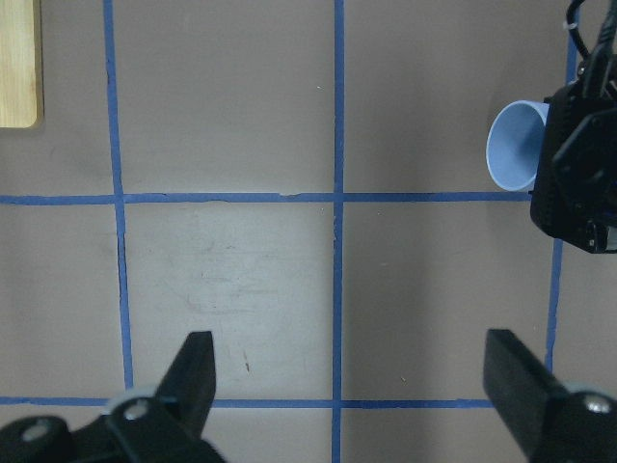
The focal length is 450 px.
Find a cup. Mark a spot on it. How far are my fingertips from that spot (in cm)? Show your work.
Where the fingertips would meet: pixel (348, 339), depth: about 15.9 cm
Cup: pixel (515, 140), depth: about 42.2 cm
Ahead = object depth - fingertip depth = 42.2 - 15.9 = 26.3 cm
Right of the fingertips: about 17.5 cm
Down from the fingertips: about -12.2 cm
Distance = sqrt(ahead^2 + right^2 + down^2) = sqrt(26.3^2 + 17.5^2 + (-12.2)^2) = 33.9 cm
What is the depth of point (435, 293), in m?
0.500
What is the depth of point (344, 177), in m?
0.483
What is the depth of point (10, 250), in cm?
50.0
